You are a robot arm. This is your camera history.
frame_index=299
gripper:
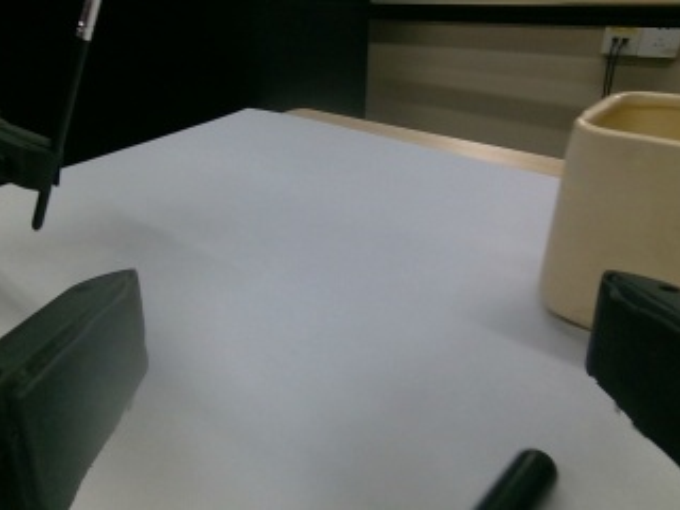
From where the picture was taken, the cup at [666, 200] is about 197 mm away.
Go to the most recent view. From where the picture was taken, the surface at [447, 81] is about 1585 mm away.
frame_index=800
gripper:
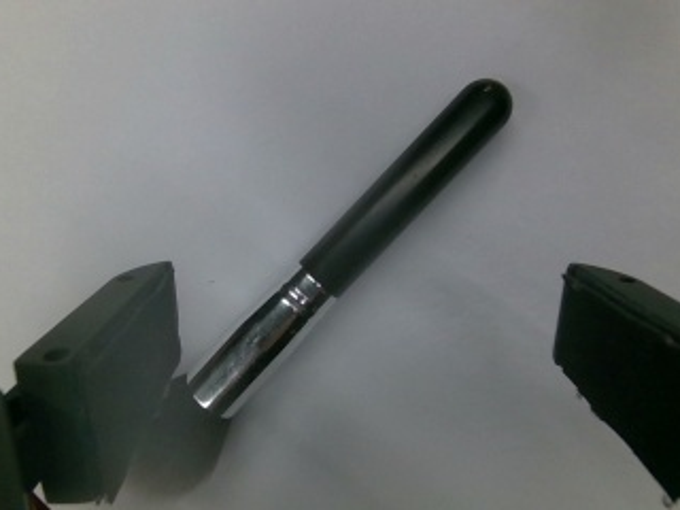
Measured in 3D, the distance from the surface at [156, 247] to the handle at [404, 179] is 88 mm.
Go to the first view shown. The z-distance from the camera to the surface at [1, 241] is 367 mm.
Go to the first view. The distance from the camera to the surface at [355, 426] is 209 mm.
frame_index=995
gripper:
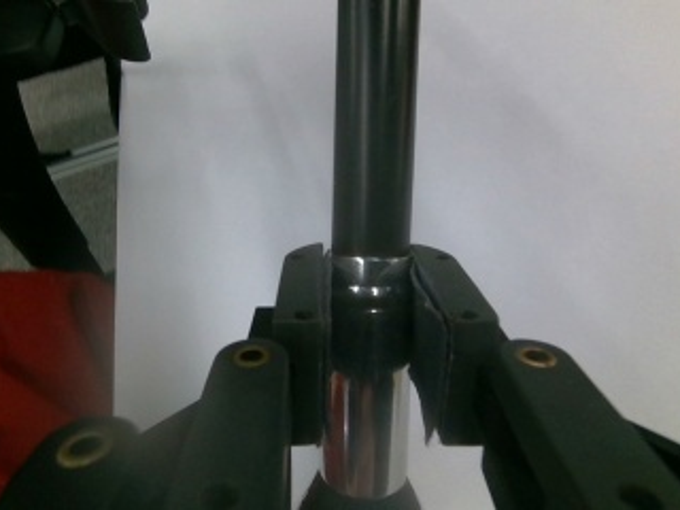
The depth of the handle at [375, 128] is 77 mm.
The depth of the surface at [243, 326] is 222 mm.
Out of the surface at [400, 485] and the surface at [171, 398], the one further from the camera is the surface at [171, 398].
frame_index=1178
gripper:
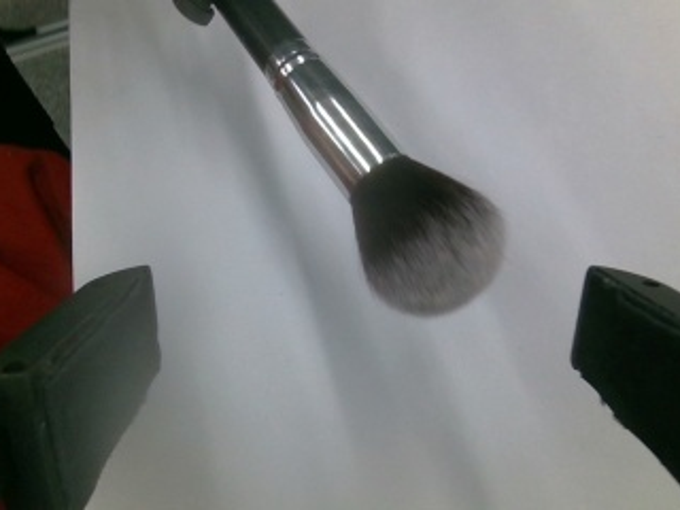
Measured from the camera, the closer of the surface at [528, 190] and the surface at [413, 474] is the surface at [413, 474].
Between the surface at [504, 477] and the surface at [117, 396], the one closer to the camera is the surface at [117, 396].
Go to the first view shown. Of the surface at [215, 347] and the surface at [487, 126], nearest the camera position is the surface at [215, 347].
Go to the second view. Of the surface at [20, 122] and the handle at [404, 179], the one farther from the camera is the surface at [20, 122].
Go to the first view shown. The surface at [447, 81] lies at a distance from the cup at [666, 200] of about 1517 mm.
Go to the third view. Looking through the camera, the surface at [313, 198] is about 259 mm away.
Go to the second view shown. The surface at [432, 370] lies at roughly 150 mm from the camera.
